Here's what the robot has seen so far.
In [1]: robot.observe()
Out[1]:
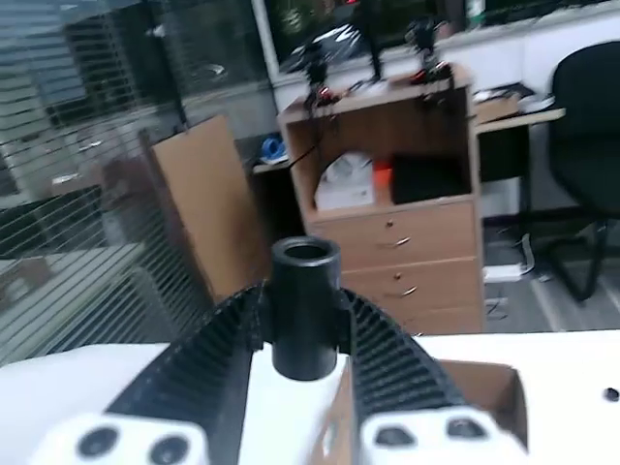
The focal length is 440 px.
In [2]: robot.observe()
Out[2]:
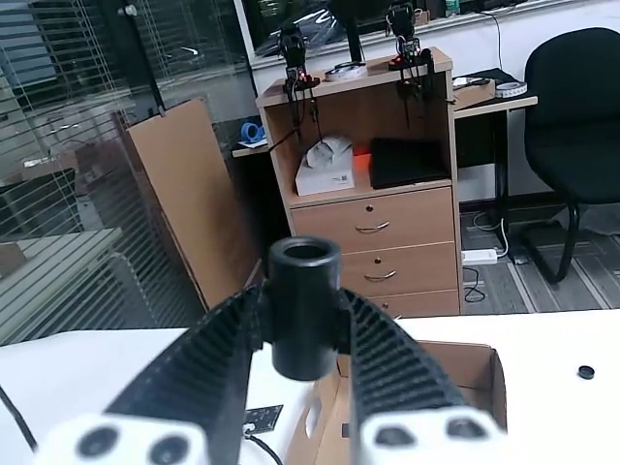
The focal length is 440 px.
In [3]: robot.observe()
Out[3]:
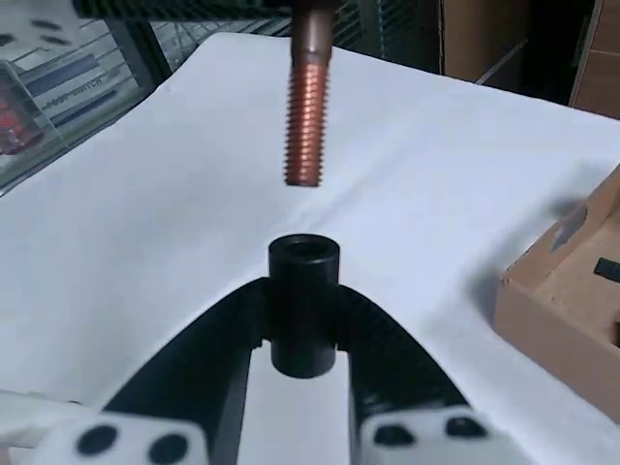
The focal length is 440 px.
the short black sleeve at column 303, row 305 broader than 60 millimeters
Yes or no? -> No.
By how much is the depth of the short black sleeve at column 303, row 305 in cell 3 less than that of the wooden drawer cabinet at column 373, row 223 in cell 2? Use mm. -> 1457 millimeters.
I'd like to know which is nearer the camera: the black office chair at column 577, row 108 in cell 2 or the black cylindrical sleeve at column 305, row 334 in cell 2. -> The black cylindrical sleeve.
